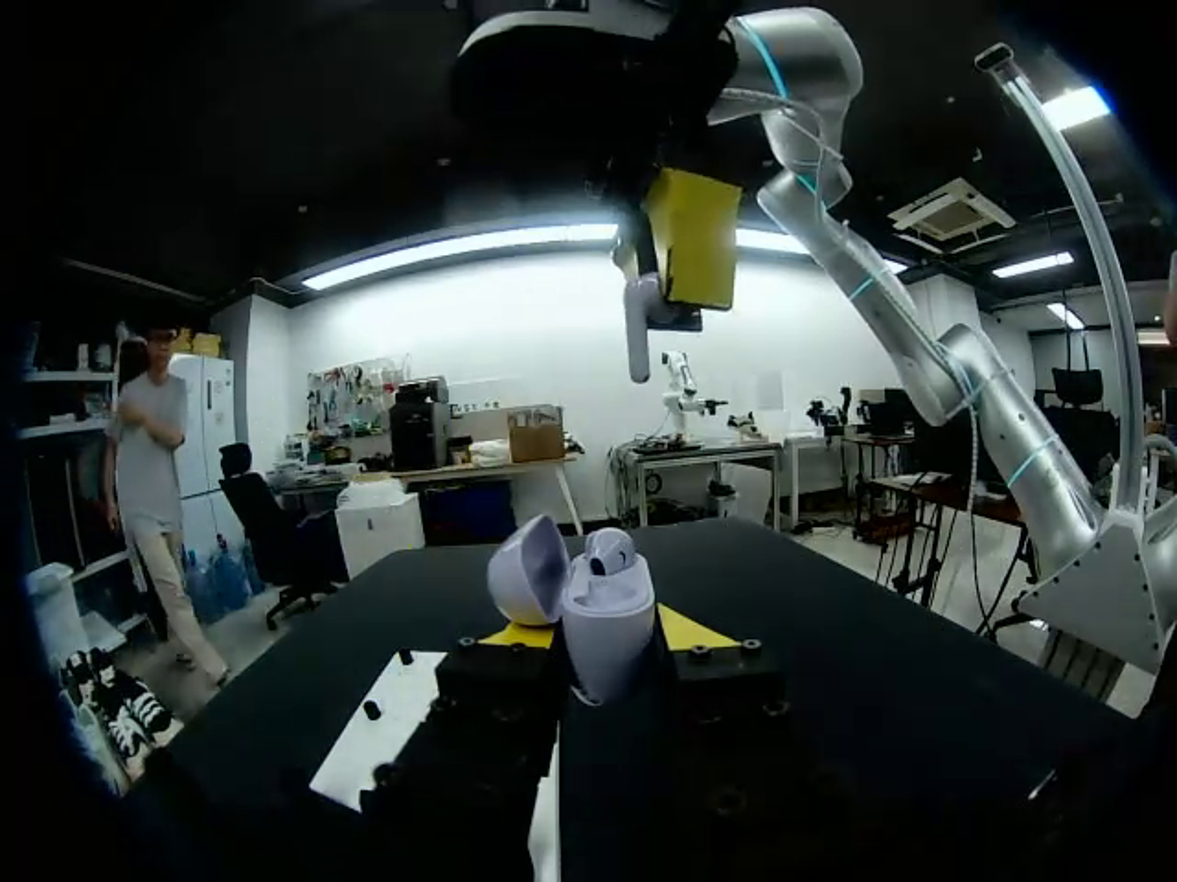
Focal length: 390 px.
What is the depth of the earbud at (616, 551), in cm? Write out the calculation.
Real size ~ 1.5 cm
Endpoints: (585, 551), (635, 551)
Size in the image = 635 - 585 = 50 px
Depth = focal length * real size / size in the image = 390 * 1.5 / 50 = 11.7 cm
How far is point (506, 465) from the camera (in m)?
2.367
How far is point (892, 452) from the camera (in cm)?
282.7
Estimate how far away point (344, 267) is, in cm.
232.0
